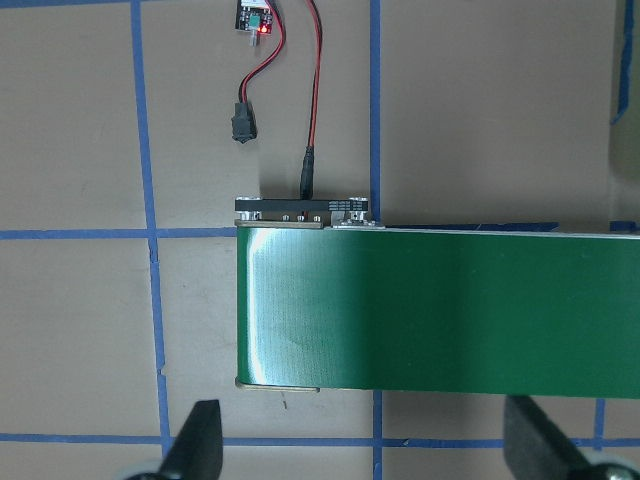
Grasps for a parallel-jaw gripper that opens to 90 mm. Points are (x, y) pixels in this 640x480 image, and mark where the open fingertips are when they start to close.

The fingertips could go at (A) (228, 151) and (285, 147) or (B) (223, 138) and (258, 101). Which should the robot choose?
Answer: B

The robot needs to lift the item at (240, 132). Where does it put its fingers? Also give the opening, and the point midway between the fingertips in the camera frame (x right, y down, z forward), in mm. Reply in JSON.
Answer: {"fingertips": [[224, 122], [264, 121]], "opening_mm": 42, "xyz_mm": [-80, -122, 474]}

